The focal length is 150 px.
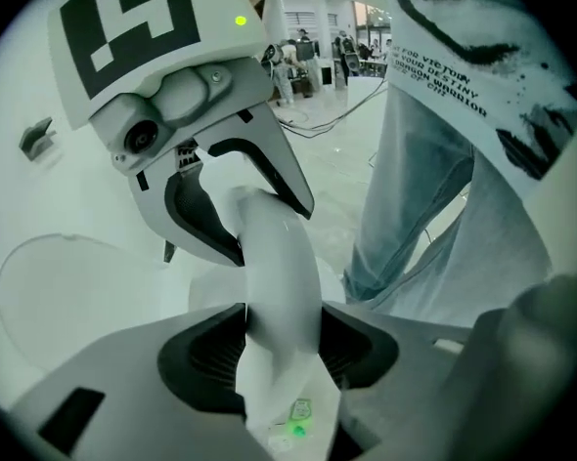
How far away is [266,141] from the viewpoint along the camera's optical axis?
84 millimetres

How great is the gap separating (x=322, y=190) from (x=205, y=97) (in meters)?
1.068

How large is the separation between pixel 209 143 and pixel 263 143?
1.32 inches

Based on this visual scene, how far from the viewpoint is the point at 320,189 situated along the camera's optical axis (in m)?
1.064

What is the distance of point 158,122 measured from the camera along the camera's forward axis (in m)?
0.053

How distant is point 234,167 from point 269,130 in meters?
0.861

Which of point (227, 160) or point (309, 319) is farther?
point (227, 160)

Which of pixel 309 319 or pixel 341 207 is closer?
pixel 309 319

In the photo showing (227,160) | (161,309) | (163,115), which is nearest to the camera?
(163,115)

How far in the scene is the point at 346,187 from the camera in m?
1.098

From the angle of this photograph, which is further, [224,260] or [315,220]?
[315,220]

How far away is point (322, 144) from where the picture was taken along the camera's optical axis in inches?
57.37

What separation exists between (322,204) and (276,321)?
0.967m

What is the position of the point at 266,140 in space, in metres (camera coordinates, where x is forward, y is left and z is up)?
(0.084, 0.013, 0.057)

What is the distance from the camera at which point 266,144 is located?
8.5 centimetres

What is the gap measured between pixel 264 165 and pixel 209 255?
86 mm

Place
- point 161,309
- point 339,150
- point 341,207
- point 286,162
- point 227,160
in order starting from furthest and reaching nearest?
point 339,150, point 341,207, point 227,160, point 161,309, point 286,162

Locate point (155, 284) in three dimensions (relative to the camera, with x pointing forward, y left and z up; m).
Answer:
(0.322, 0.383, -0.161)

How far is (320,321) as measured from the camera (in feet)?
0.265

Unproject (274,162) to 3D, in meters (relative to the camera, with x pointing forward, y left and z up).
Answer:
(0.094, 0.009, 0.046)

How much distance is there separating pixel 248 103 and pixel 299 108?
3008mm

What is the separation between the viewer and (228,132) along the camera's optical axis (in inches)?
2.94

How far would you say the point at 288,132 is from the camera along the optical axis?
164.1 centimetres
